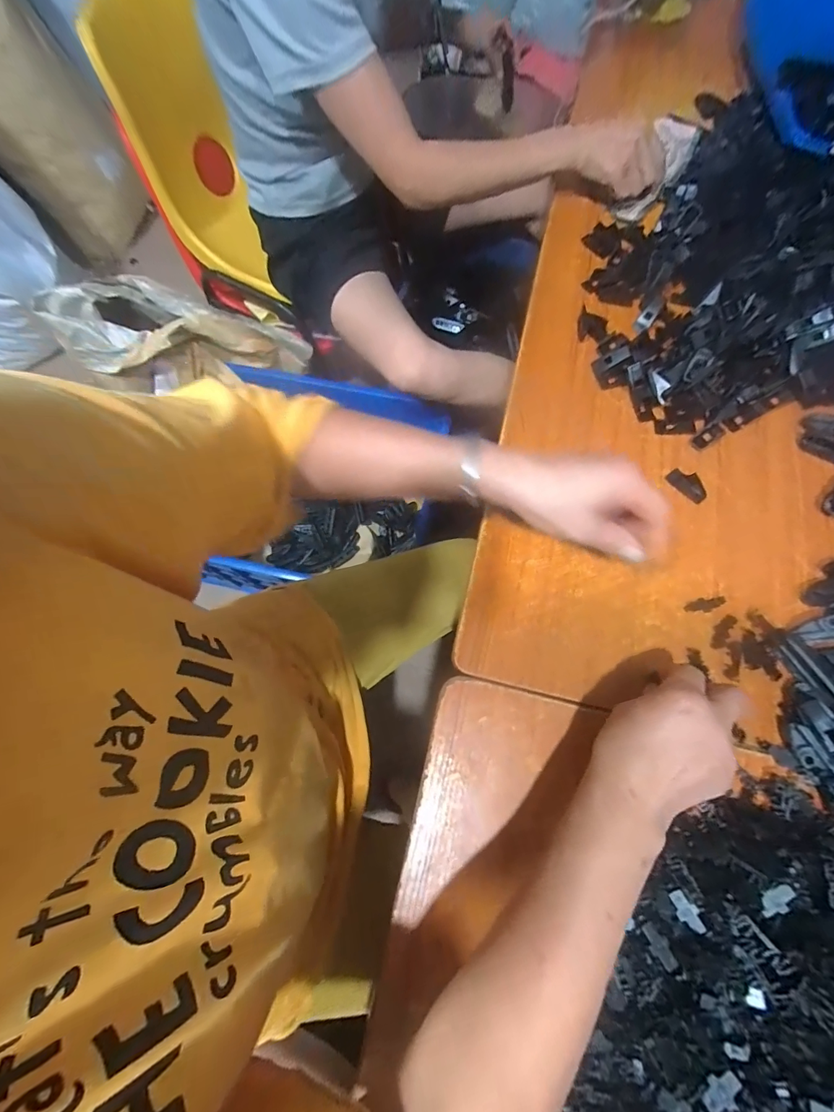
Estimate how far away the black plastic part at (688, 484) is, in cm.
43.7
